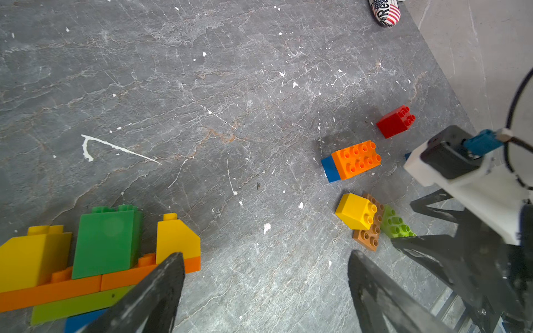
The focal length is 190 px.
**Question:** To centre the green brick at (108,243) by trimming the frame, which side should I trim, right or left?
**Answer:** right

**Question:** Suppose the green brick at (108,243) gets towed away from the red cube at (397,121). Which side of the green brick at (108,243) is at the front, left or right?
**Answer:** left

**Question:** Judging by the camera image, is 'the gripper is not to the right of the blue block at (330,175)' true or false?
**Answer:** true

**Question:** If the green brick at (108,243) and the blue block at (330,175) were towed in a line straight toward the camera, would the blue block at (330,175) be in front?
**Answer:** no

